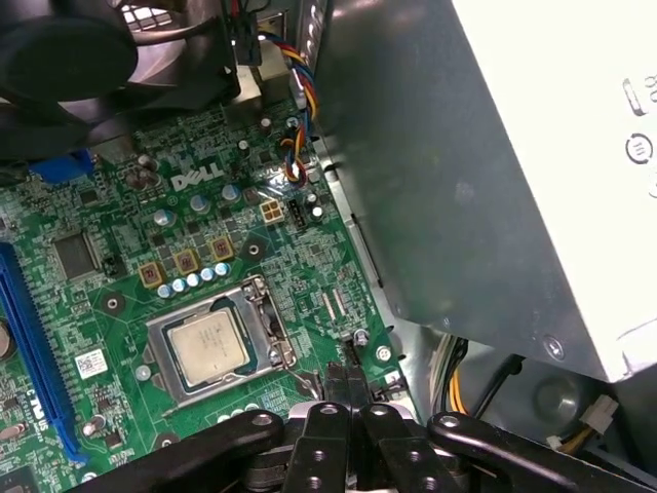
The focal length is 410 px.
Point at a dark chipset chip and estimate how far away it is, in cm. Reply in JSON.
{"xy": [76, 257], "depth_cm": 20.1}
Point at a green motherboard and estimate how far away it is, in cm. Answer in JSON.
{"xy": [106, 241], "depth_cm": 20.5}
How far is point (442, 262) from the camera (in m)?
0.137
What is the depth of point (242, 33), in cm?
12.2
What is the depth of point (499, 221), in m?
0.095
